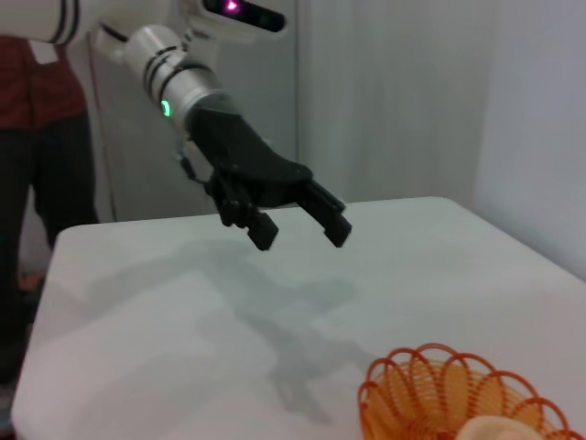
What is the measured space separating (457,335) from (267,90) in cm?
162.7

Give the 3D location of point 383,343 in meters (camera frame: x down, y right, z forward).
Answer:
(0.117, 0.081, 0.534)

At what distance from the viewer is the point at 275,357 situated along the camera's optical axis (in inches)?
19.88

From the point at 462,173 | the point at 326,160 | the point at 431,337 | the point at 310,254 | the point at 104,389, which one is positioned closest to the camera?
the point at 104,389

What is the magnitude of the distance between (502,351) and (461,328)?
4.6cm

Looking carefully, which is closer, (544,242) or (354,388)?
(354,388)

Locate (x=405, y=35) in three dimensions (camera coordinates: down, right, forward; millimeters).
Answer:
(-382, 217, 1146)

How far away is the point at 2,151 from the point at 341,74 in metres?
0.88

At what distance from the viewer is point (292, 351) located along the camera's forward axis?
514mm

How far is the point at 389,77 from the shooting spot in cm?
123.9

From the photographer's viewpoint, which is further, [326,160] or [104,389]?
[326,160]

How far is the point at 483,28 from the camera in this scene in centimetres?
87.3

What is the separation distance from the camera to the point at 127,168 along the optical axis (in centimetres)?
192.9

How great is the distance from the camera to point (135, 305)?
575 mm

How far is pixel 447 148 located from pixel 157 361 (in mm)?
706

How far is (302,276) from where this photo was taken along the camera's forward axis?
0.65 m

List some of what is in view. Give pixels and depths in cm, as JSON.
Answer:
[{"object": "basket", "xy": [462, 395], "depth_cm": 40.2}]

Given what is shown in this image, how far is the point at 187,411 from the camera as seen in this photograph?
1.424ft
